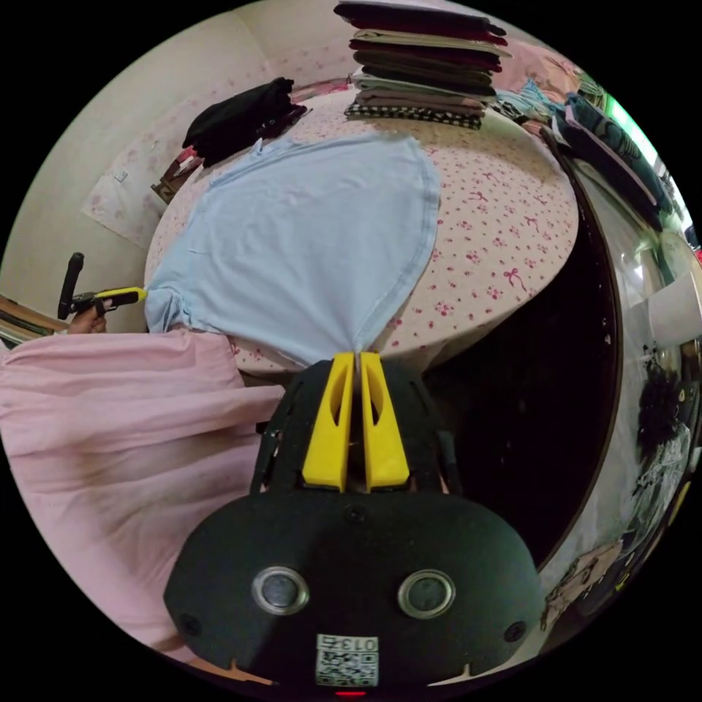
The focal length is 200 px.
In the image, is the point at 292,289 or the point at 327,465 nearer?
the point at 327,465

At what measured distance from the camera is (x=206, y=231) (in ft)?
1.081

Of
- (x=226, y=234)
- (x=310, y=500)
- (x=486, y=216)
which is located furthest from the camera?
(x=226, y=234)

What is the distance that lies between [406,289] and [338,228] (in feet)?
0.437

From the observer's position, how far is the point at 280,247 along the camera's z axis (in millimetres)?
260

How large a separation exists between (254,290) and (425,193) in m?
0.284

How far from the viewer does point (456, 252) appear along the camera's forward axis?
0.687 feet

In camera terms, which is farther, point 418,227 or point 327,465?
point 418,227

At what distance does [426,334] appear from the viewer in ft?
0.660

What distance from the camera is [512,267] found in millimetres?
192

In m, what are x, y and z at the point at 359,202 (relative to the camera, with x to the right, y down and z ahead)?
(0.010, -0.223, 0.248)

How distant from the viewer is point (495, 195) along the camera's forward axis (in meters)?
0.212

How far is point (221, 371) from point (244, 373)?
3.1 centimetres

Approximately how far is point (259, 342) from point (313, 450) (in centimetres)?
20.8

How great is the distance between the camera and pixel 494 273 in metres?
0.196

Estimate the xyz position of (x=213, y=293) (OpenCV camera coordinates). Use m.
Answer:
(-0.227, -0.103, 0.280)

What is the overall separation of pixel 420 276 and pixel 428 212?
0.347 ft

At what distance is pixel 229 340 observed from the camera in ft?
0.840

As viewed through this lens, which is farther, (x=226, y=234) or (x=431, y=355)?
(x=226, y=234)

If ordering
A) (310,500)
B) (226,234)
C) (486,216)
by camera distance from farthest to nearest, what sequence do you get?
(226,234) > (486,216) > (310,500)

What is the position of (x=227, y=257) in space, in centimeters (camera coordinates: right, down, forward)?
(-21.3, -17.0, 28.7)

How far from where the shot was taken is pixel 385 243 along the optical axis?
0.740 ft

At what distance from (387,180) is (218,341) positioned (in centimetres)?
35.2
